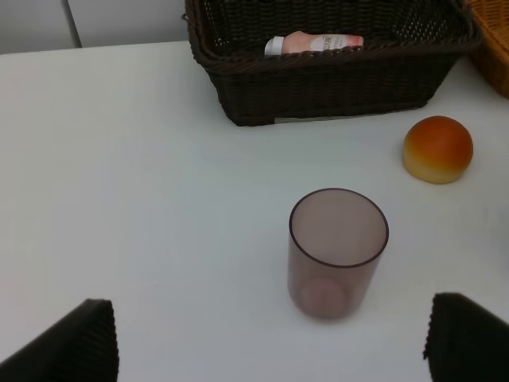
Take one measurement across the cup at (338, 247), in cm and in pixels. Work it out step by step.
Actual size ≈ 10.3 cm
Edges: (337, 319), (339, 189)
Apparent size = sqrt((339 - 337)^2 + (319 - 189)^2) = 130 px
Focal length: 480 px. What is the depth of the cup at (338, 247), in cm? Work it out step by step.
Depth = focal length * actual size / apparent size = 480 * 10.3 / 130 = 38.0 cm
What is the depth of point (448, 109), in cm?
55.6
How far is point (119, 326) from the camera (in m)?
0.39
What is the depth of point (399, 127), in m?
0.54
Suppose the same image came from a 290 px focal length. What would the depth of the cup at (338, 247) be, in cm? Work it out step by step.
Depth = focal length * actual size / apparent size = 290 * 10.3 / 130 = 23.0 cm
